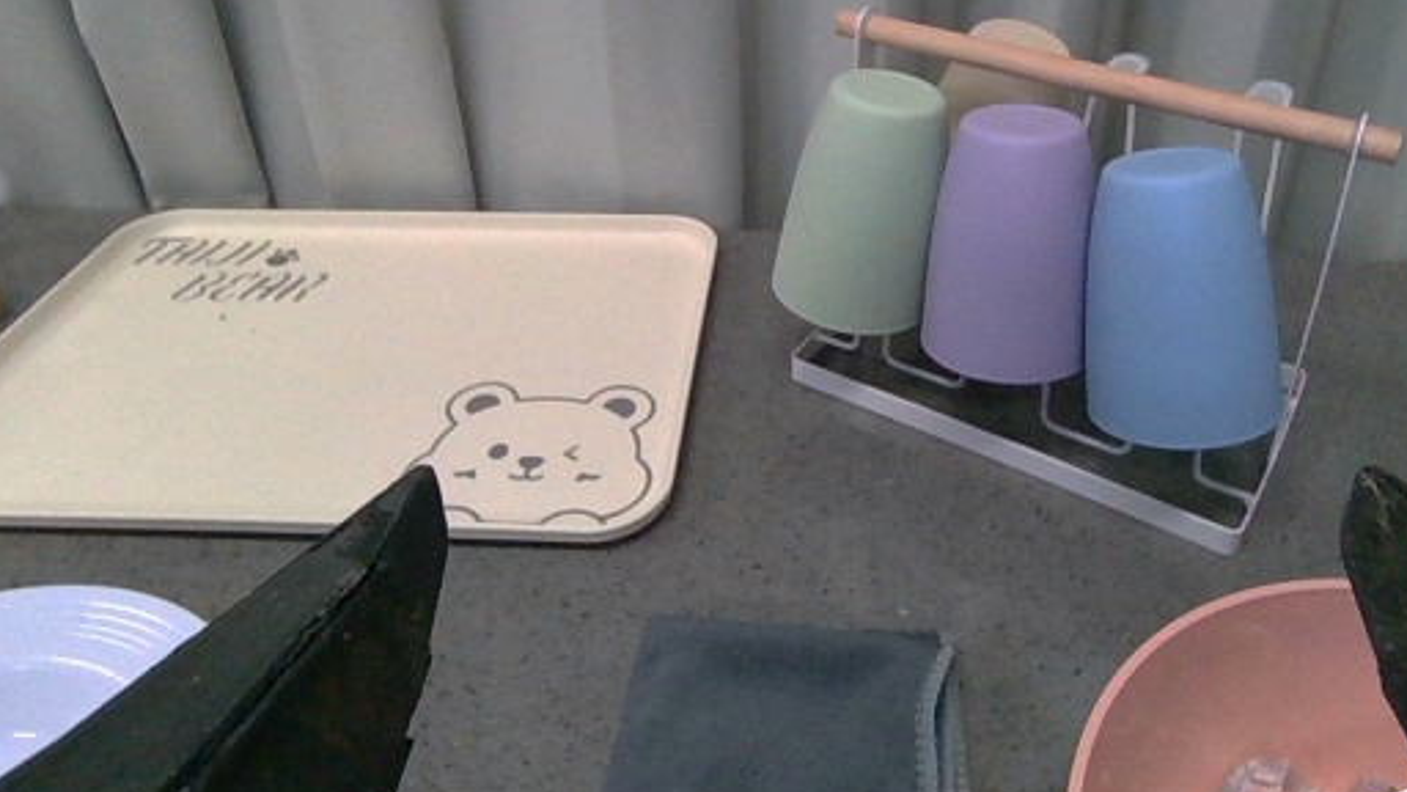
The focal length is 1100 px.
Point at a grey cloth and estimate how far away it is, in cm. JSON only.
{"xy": [784, 763], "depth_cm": 37.4}
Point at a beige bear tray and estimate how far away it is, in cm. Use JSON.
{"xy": [292, 361], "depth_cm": 59.0}
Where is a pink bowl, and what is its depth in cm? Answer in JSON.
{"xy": [1251, 735], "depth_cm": 33.4}
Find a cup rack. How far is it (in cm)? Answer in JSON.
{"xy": [1136, 86], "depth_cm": 46.8}
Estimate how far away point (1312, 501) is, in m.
0.495
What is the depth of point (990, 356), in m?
0.473
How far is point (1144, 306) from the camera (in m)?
0.427
